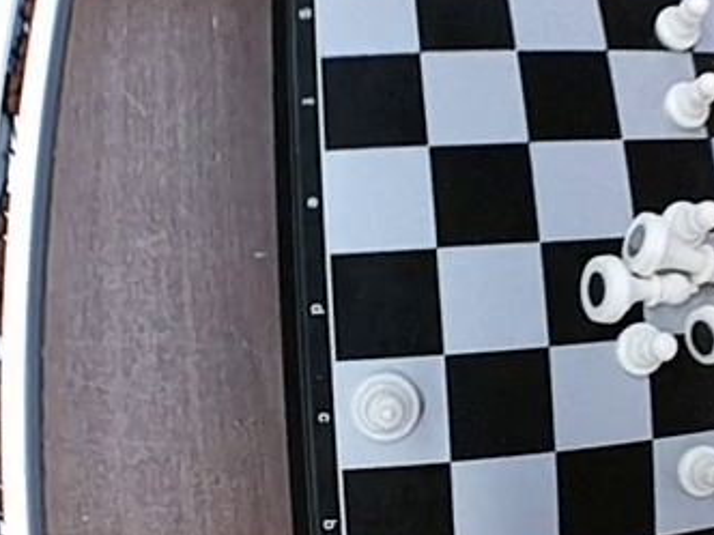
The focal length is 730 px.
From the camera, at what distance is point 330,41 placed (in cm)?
22.5

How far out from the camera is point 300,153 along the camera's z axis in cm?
21.9

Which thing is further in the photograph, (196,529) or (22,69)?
(22,69)

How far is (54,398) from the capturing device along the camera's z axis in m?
0.225

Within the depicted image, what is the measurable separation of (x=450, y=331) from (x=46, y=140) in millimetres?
153

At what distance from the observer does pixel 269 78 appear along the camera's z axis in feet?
0.788

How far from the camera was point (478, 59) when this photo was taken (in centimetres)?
22.4

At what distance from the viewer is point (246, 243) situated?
23.2 centimetres

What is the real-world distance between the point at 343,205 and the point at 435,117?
40 millimetres

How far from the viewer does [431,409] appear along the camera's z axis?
0.210m

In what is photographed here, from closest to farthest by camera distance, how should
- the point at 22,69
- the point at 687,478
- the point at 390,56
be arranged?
the point at 687,478, the point at 390,56, the point at 22,69

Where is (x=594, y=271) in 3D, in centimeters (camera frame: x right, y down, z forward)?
(6.9, 0.2, 20.6)

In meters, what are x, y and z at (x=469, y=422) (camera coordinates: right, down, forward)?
(0.033, 0.045, 0.208)

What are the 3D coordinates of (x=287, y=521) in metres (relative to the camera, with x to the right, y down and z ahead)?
(-0.022, 0.080, 0.220)

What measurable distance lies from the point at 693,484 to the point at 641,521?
1.9cm

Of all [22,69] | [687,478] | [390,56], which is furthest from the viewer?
[22,69]

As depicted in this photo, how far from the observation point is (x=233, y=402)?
0.738 ft

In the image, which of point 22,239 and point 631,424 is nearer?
point 631,424

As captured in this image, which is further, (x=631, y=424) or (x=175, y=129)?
(x=175, y=129)

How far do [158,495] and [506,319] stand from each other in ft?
0.401

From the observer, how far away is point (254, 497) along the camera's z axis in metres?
0.221

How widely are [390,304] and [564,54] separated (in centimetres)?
9.9

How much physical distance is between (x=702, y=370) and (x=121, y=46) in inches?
8.81
